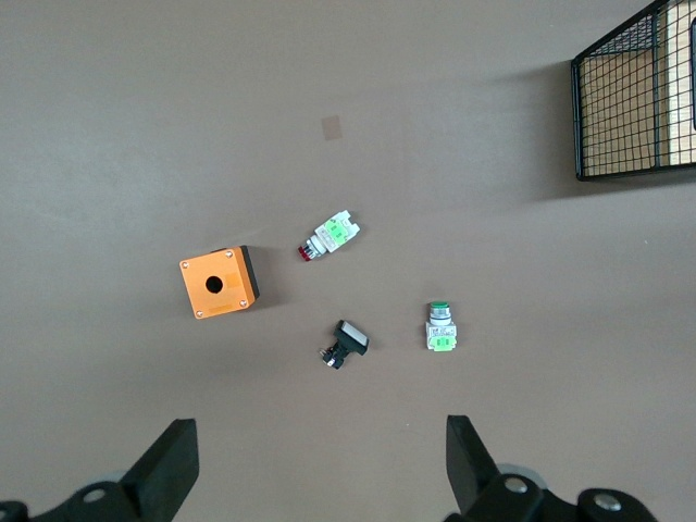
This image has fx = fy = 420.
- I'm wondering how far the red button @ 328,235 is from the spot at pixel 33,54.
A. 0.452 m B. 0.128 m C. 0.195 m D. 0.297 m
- A. 0.452 m
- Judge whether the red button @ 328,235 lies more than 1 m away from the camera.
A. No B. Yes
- A. No
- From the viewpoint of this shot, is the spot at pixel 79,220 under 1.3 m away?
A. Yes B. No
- A. Yes
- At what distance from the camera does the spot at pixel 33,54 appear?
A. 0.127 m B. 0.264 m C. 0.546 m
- C. 0.546 m
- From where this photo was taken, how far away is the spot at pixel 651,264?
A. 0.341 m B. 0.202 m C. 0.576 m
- C. 0.576 m
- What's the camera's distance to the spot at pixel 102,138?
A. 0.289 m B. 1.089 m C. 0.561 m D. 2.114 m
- C. 0.561 m
